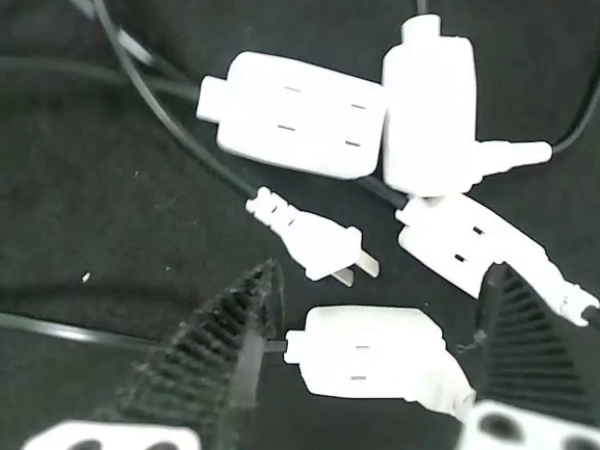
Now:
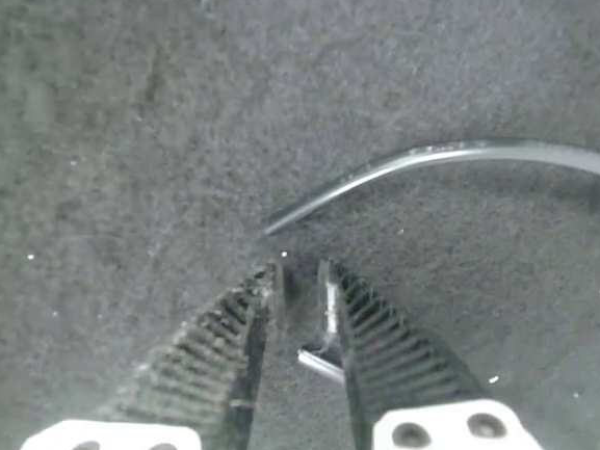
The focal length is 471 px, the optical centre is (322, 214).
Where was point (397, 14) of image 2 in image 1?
out of view
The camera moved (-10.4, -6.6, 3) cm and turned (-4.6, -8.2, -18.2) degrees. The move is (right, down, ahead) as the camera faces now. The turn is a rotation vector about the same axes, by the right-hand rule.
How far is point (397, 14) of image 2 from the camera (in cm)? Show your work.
Same point in image 1: out of view, so can't triangulate
Depth by eye ≈ 10.4 cm
